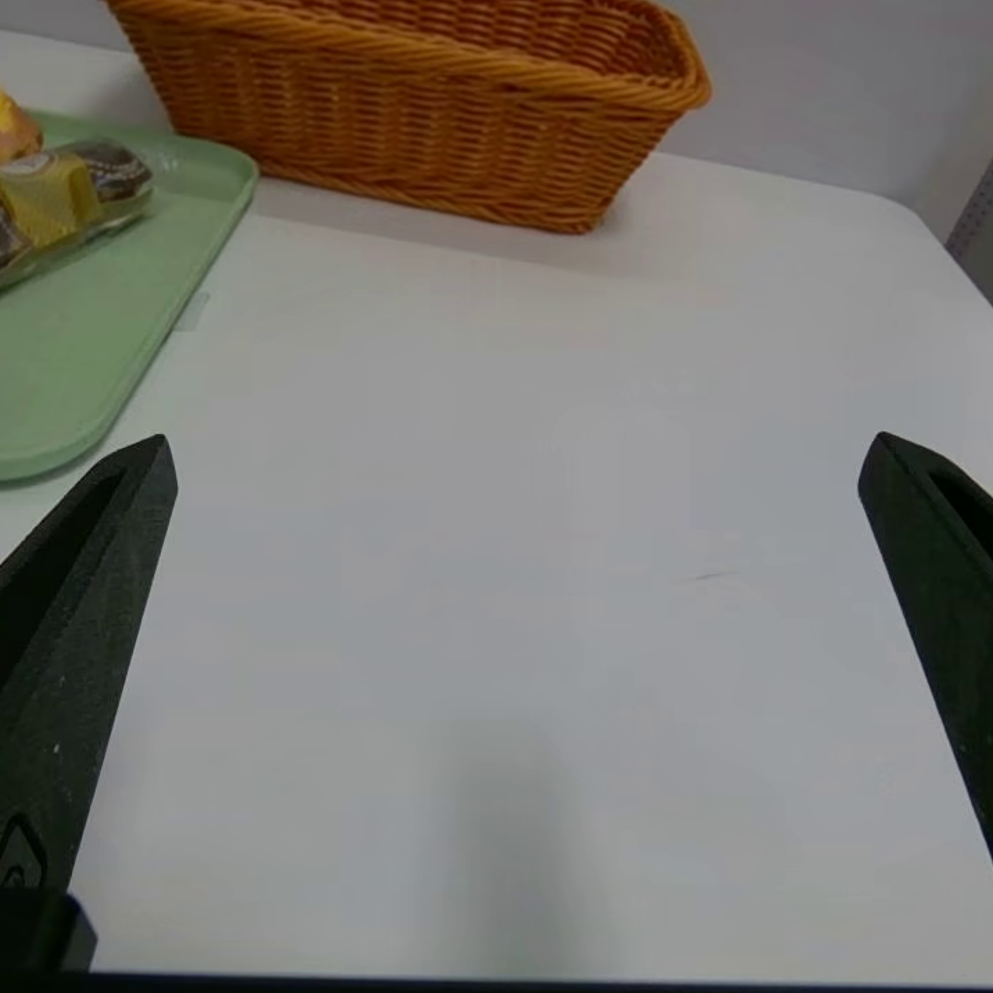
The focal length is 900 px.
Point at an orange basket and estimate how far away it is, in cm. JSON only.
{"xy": [476, 106], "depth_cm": 41.1}
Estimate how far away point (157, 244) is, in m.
0.390
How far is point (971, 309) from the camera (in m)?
0.483
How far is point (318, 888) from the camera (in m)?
0.194
